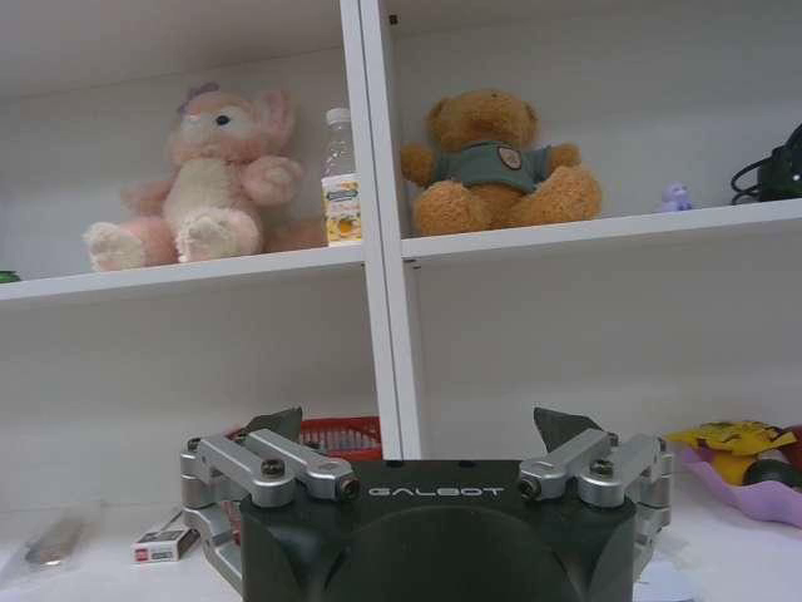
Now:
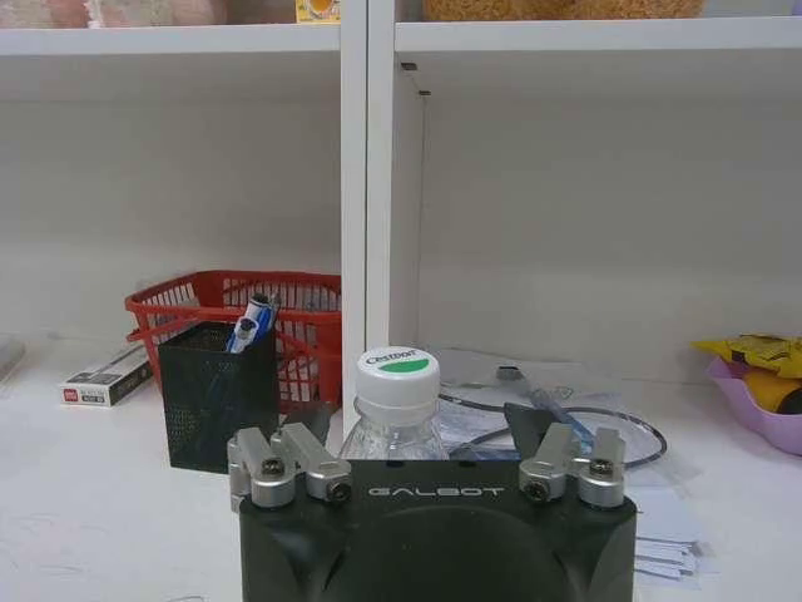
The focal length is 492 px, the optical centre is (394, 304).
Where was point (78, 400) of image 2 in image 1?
[148, 559]
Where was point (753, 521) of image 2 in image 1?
[739, 579]
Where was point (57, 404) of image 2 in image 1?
[129, 565]
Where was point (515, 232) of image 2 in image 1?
[502, 363]
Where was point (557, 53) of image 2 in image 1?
[511, 247]
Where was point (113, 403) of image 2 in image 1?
[180, 557]
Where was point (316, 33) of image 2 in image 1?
[346, 251]
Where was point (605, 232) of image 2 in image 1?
[574, 354]
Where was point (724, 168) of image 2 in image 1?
[653, 294]
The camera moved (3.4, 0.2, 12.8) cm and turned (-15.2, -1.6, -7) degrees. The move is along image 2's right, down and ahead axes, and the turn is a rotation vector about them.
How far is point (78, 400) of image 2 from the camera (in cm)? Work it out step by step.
In image 1: (148, 559)
Lens distortion: small
With the camera's turn undone = (148, 559) rotated by (15.2, 1.6, 7) degrees = (166, 382)
Shift in x = 166 − 78 = 88 px
Pixels from centre = 166 − 394 = -228 px
Depth = (focal length × move right − pixels from centre × move ahead) ÷ shift = (492 × 3.4 − (-228) × 12.8) ÷ 88 = (1672.8 − (-2918.4)) ÷ 88 = 4591.2 ÷ 88 = 52.2 cm
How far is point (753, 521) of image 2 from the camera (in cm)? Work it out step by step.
In image 1: (739, 579)
Lens distortion: small
With the camera's turn undone = (739, 579) rotated by (15.2, 1.6, 7) degrees = (694, 466)
Shift in x = 694 − 753 = -59 px
Pixels from centre = 694 − 394 = 300 px
Depth = (focal length × move right − pixels from centre × move ahead) ÷ shift = (492 × 3.4 − 300 × 12.8) ÷ (-59) = (1672.8 − 3840) ÷ (-59) = -2167.2 ÷ (-59) = 36.7 cm
